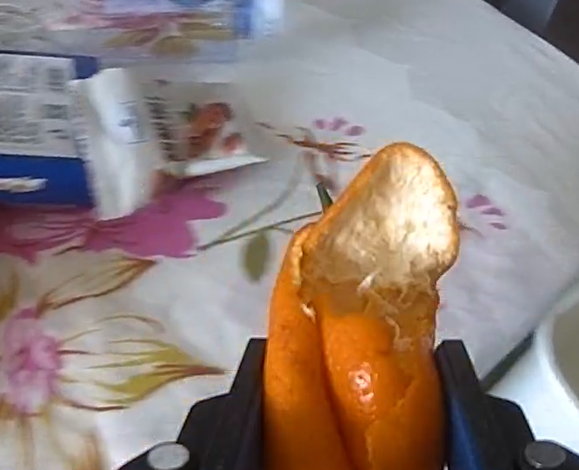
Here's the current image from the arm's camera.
Looking through the camera, point (x=337, y=460) is about 9.2 cm away.
From where the picture was taken, point (x=428, y=460) is about 9.1 cm away.
The distance of point (x=16, y=263) from point (x=337, y=460) is about 17.7 cm.
The actual distance between point (x=348, y=346) and point (x=507, y=101) is close to 26.4 cm.
The distance between the lens and point (x=376, y=398) is 9.4 cm.
The depth of point (x=348, y=346) is 10.1 cm.
